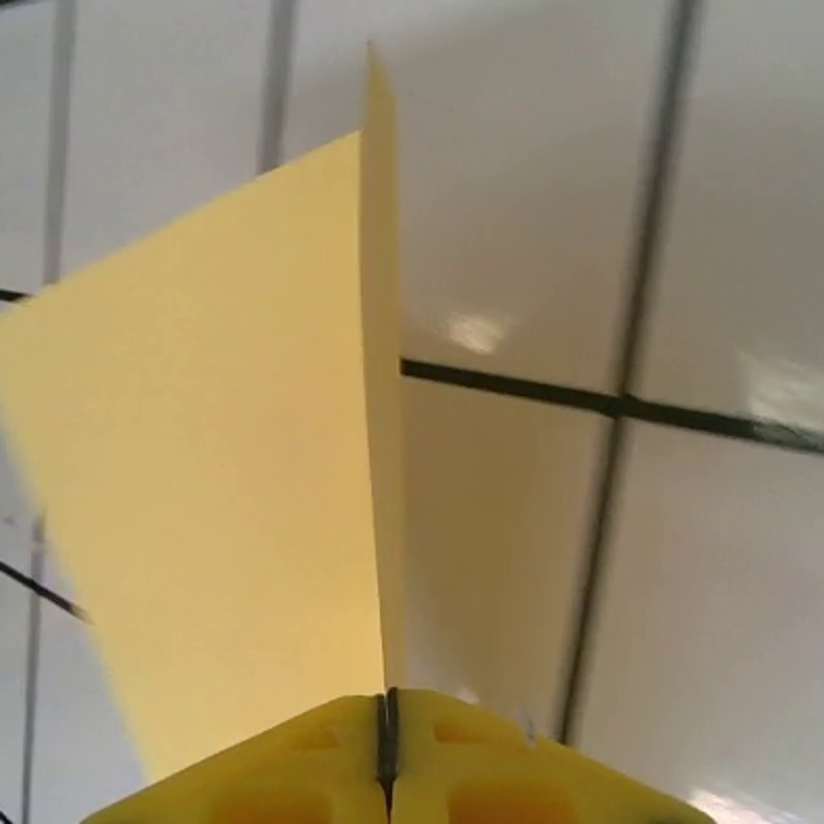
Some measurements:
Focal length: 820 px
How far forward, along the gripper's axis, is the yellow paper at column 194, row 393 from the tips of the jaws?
For the fingertips to be even with the yellow paper at column 194, row 393, the arm must advance 5.0 cm.

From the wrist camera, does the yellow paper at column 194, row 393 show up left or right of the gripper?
To center on the yellow paper at column 194, row 393, the arm must translate left.

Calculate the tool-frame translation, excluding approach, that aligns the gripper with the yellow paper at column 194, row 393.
To center the yellow paper at column 194, row 393 on the tool axis, the gripper moves 3.0 cm to the left and 2.1 cm up.

